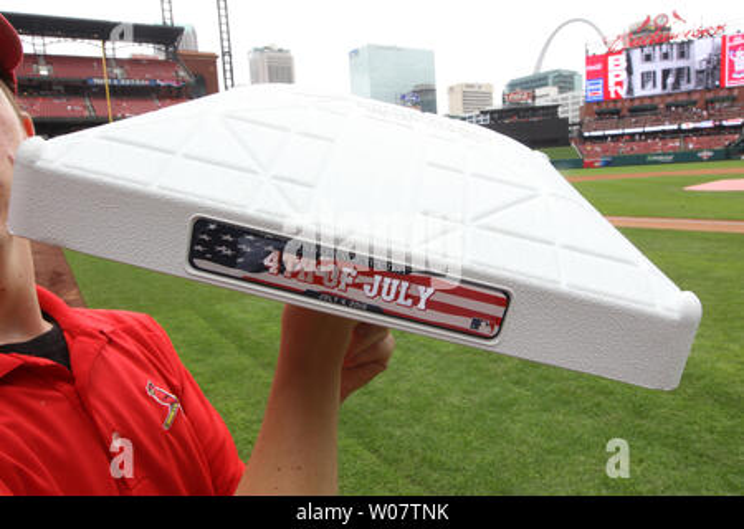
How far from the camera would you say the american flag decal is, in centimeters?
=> 33.7 cm.
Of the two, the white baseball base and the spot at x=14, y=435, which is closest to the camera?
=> It's the white baseball base.
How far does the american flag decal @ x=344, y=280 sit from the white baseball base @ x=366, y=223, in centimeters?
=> Best guess: 3.3 cm.
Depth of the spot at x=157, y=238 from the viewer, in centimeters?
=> 33.7 cm, roughly.
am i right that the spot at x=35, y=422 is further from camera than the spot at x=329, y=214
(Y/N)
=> Y
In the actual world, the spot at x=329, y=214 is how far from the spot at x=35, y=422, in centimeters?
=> My estimate is 29.8 cm.
